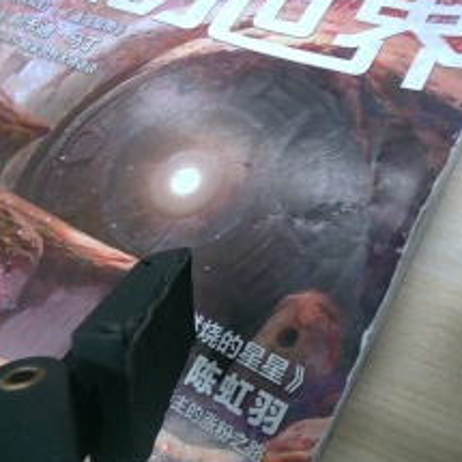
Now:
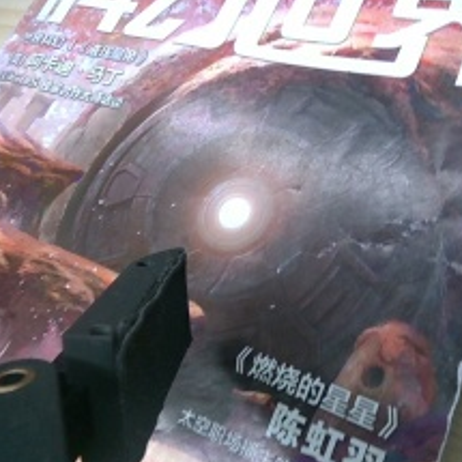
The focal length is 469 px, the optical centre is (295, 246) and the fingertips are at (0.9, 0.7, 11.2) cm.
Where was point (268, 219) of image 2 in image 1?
[215, 189]
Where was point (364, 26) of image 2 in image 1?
[328, 25]
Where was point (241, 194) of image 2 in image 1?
[194, 164]
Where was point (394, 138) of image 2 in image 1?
[339, 128]
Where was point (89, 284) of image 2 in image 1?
[40, 232]
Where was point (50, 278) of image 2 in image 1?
[4, 223]
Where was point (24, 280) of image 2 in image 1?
out of view
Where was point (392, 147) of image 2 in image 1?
[336, 136]
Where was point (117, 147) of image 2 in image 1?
[85, 109]
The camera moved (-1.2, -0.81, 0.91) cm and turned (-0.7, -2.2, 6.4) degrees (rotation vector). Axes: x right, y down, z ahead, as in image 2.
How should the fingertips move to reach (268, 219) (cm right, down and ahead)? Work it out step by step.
In image 1: (215, 189)
Lens distortion: small
With the camera's turn undone = (215, 189) rotated by (0.7, 2.2, -6.4) degrees = (227, 192)
Parallax in x = 227 - 268 = -41 px
Pixels from centre = 227 - 295 = -68 px
Depth = (focal length × move right - pixels from centre × move ahead) / parallax = (469 × (-1.2) - (-68) × 0.91) / (-41) = (-562.8 - (-61.88)) / (-41) = -500.92 / (-41) = 12.2 cm
Right of the camera = (x - centre x) × depth / focal length = (268 - 295) × 12.2 / 469 = -0.7 cm
Down from the camera = (y - centre y) × depth / focal length = (219 - 246) × 12.2 / 469 = -0.7 cm
Offset = (right, down, depth) - fingertips = (-0.7, -0.7, 12.2) - (0.9, 0.7, 11.2) = (-1.6, -1.4, 1.0) cm
Is that point where the fingertips would close? maybe
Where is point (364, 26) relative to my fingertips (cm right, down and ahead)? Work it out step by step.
In image 1: (328, 25)
Lens distortion: small
With the camera's turn undone = (328, 25) rotated by (0.7, 2.2, -6.4) degrees = (321, 14)
Parallax in x = 321 - 364 = -43 px
Pixels from centre = 321 - 295 = 26 px
Depth = (focal length × move right - pixels from centre × move ahead) / parallax = (469 × (-1.2) - 26 × 0.91) / (-43) = (-562.8 - 23.66) / (-43) = -586.46 / (-43) = 13.6 cm
Right of the camera = (x - centre x) × depth / focal length = (364 - 295) × 13.6 / 469 = 2.0 cm
Down from the camera = (y - centre y) × depth / focal length = (26 - 246) × 13.6 / 469 = -6.4 cm
Offset = (right, down, depth) - fingertips = (2.0, -6.4, 13.6) - (0.9, 0.7, 11.2) = (1.1, -7.1, 2.4) cm
Is that point where the fingertips would close? no
